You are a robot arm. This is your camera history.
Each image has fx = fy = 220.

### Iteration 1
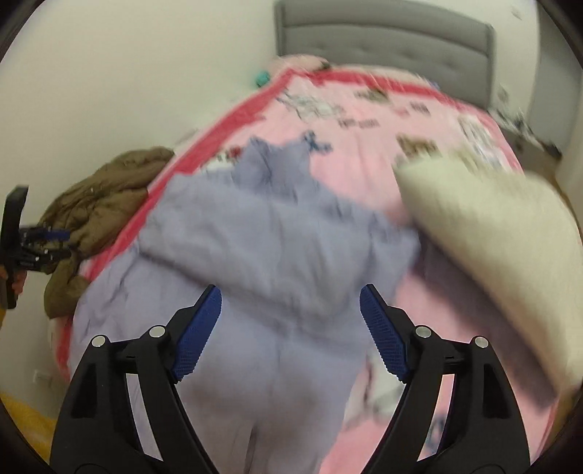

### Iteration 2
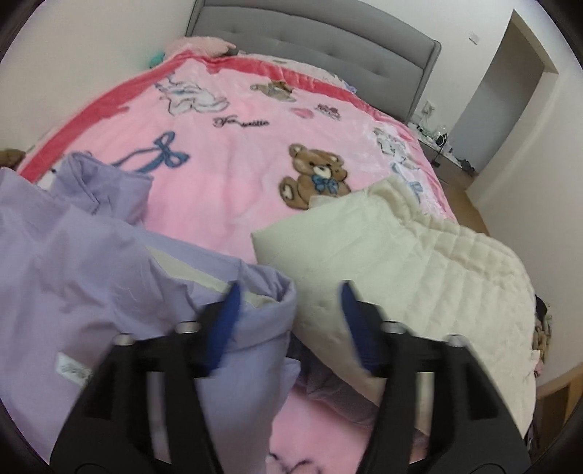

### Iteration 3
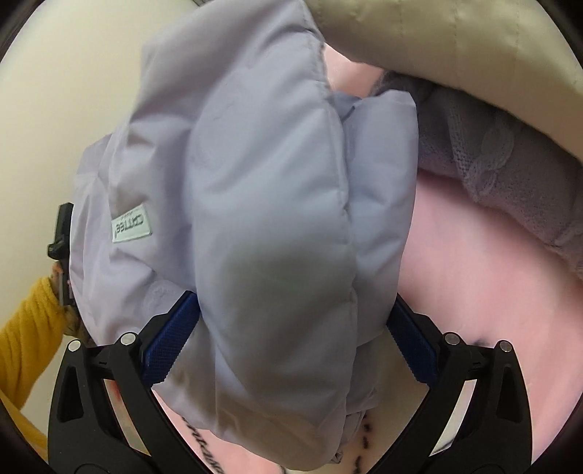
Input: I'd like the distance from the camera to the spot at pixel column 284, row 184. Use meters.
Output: approximately 0.072m
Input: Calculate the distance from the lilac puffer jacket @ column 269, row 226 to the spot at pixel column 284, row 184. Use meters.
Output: approximately 0.015m
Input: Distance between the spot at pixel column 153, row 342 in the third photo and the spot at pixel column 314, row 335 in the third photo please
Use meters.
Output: approximately 0.061m
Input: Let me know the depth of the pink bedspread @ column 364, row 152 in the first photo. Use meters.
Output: approximately 0.535m
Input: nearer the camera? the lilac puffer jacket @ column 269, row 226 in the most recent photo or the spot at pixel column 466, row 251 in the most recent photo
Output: the lilac puffer jacket @ column 269, row 226 in the most recent photo
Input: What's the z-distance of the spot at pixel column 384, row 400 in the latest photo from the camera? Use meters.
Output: approximately 0.100m
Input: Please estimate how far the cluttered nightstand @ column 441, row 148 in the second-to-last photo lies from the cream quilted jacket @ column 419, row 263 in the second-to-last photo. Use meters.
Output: approximately 1.379m
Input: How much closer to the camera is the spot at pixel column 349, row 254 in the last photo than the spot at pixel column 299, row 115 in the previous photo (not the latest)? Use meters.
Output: 0.539m
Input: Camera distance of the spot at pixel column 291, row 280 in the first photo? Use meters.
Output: approximately 0.297m
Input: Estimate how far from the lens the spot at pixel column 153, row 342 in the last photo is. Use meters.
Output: approximately 0.064m
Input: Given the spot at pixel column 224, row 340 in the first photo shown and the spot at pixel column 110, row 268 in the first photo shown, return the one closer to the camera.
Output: the spot at pixel column 224, row 340 in the first photo shown
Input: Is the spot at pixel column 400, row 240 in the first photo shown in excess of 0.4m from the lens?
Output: no
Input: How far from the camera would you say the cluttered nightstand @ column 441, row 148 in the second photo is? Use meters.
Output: approximately 1.113m
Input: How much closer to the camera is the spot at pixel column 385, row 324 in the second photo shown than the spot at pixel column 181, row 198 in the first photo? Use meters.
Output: 0.321m
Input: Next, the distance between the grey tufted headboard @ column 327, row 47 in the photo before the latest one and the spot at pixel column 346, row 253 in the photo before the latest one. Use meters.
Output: approximately 1.348m
